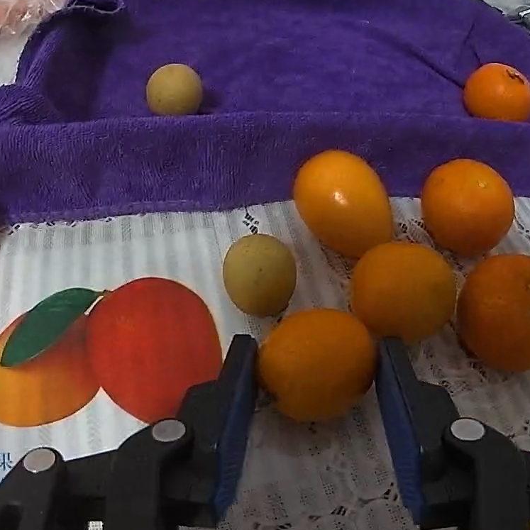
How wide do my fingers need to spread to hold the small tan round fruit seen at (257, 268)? The small tan round fruit seen at (257, 268): about 2.3 cm.
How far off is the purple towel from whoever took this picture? The camera is 24.7 cm from the purple towel.
